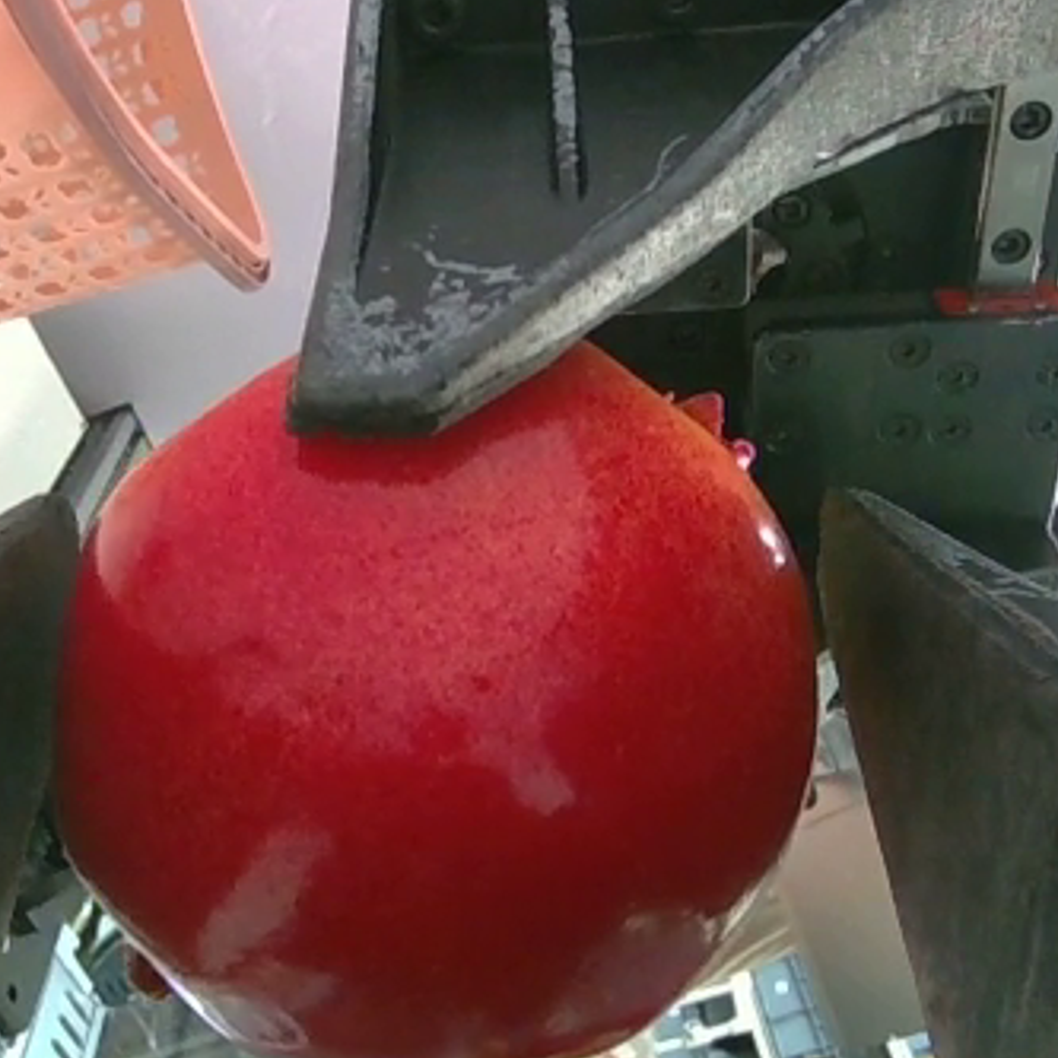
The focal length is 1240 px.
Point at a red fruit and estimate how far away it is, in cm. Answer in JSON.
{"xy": [433, 748], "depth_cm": 10.0}
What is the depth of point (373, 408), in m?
0.10
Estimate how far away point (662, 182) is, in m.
0.12
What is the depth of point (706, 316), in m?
0.20
